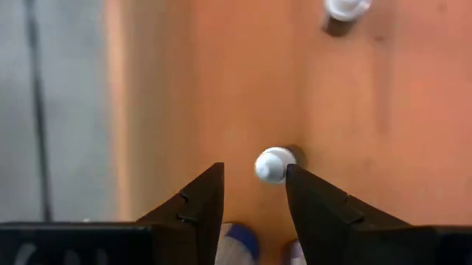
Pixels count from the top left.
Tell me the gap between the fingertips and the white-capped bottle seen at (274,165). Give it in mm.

16 millimetres

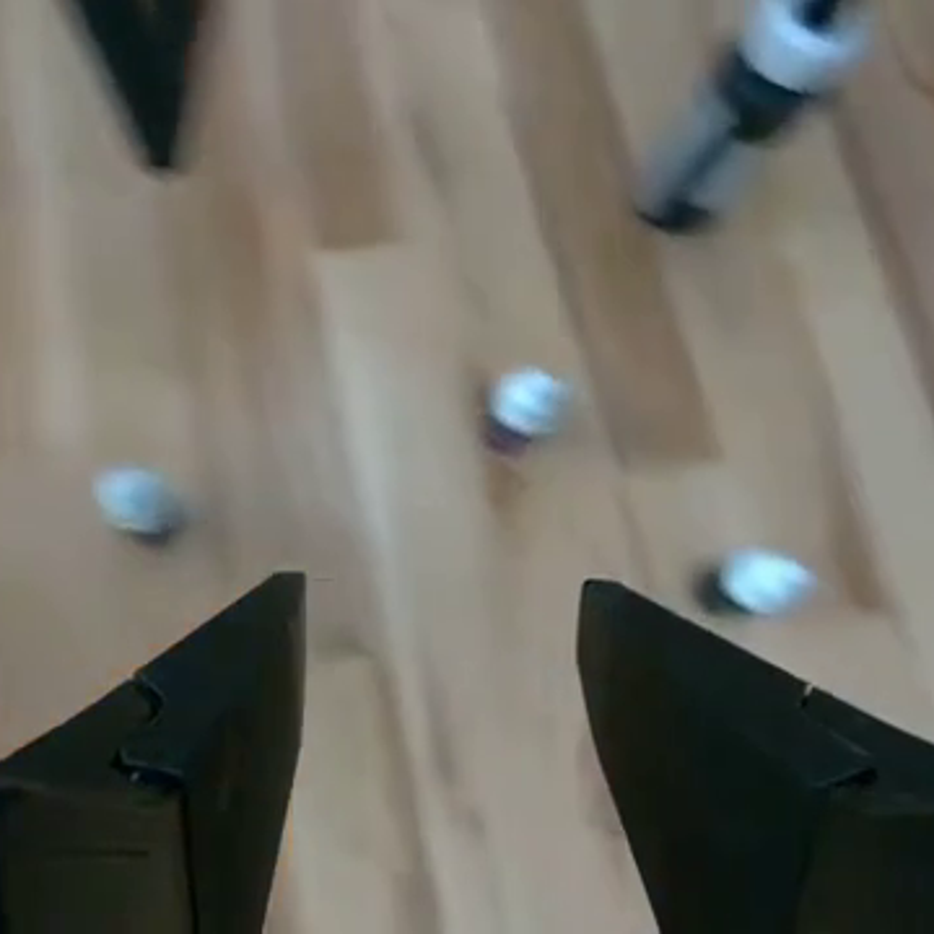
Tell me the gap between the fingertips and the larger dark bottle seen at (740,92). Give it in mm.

223 millimetres

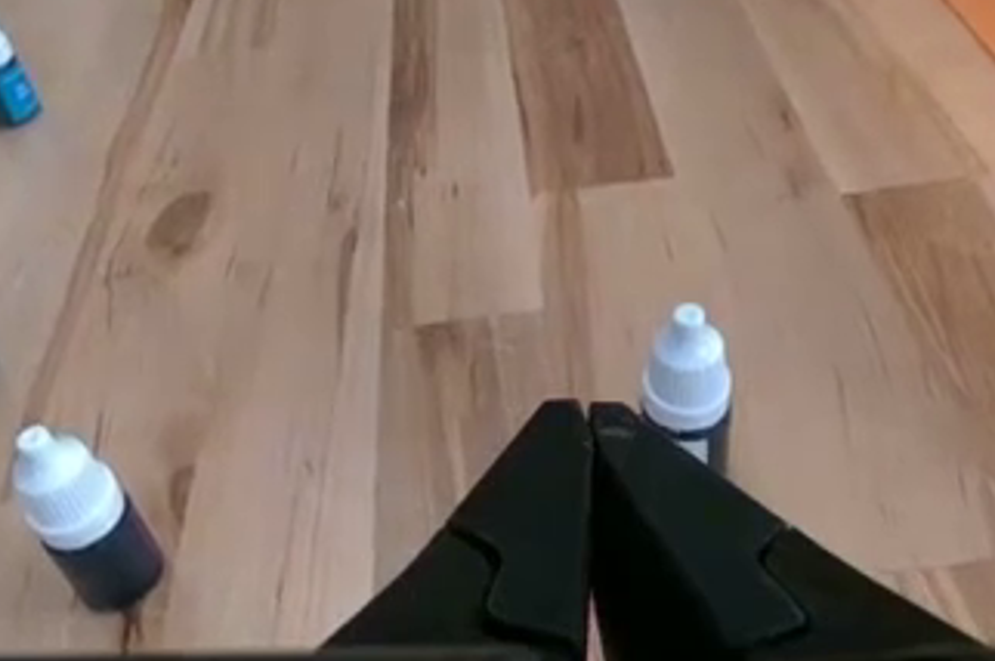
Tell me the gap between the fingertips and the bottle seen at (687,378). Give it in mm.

91 millimetres

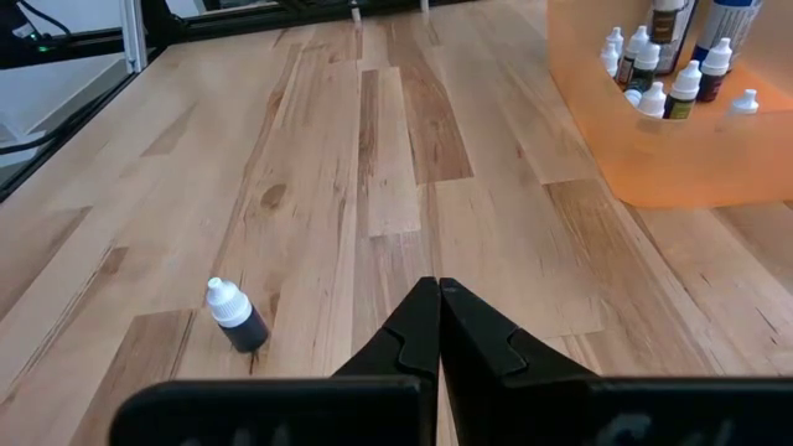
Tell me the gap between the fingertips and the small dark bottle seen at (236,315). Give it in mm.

126 millimetres

